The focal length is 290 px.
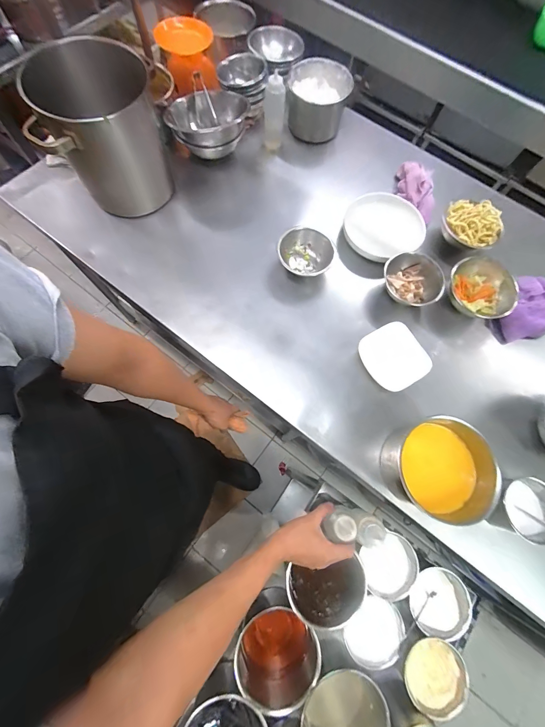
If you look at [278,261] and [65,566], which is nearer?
[65,566]

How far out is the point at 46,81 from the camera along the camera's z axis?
0.754 meters

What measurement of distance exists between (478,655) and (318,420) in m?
1.628

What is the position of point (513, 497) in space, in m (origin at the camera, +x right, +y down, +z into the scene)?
(0.526, 0.293, 0.629)

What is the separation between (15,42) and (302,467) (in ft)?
6.762

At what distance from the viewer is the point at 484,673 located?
51.62 inches

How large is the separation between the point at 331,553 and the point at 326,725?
0.378 m

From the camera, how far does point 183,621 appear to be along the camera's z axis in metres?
0.340

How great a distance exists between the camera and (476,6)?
39.3 centimetres

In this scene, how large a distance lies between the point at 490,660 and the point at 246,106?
239.7cm

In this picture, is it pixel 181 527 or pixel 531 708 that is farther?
pixel 531 708

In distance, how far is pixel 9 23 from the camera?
3.311 feet

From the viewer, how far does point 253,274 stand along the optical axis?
80.0 cm

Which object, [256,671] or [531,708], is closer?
[256,671]

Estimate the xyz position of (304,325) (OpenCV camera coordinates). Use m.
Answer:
(0.084, -0.100, 0.766)

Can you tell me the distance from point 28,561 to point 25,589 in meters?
0.040

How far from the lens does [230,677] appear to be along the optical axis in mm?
569

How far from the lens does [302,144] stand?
3.175 ft

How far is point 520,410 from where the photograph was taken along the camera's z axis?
739 mm

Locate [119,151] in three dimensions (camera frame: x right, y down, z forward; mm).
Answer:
(-350, -486, 660)

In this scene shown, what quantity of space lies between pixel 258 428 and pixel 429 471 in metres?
0.978

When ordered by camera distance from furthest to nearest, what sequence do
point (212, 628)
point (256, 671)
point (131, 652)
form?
1. point (256, 671)
2. point (212, 628)
3. point (131, 652)

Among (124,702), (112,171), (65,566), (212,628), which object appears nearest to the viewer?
(124,702)
